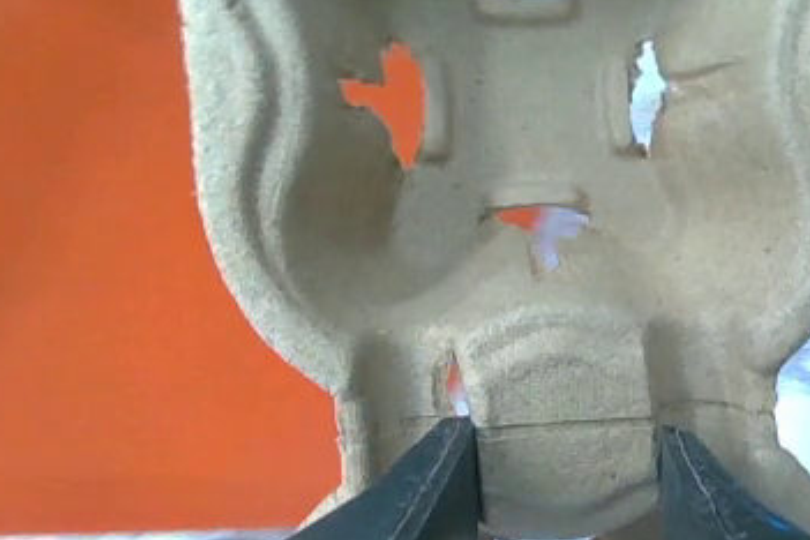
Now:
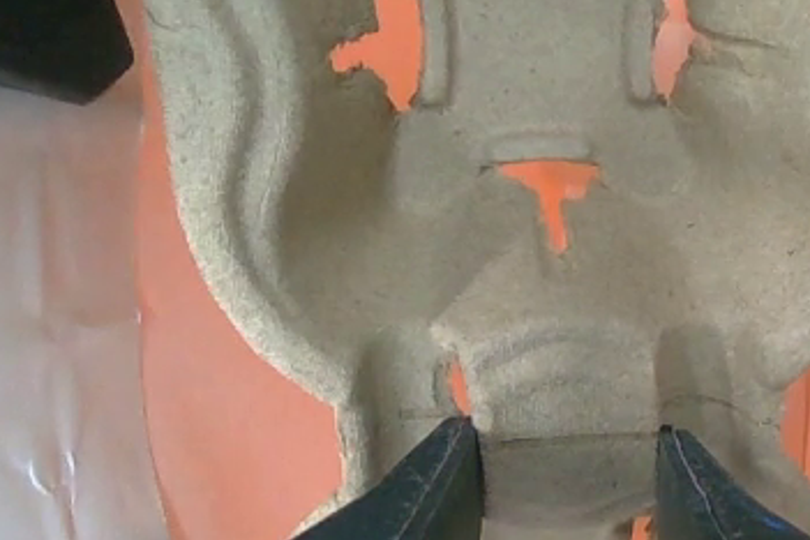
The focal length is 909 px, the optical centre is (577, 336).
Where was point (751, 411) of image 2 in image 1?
moved
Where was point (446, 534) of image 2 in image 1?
on the gripper
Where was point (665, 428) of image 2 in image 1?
moved
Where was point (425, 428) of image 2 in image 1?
moved
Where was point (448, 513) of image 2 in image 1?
on the gripper
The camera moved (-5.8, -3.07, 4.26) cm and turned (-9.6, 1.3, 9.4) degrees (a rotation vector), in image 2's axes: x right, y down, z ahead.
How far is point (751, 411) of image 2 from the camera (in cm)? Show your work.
Match in image 1: it moved, so can't triangulate
Estimated depth: about 14.2 cm
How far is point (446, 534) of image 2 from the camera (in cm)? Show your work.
Match in image 1: it moves with the camera, so can't triangulate
Estimated depth: about 10.8 cm
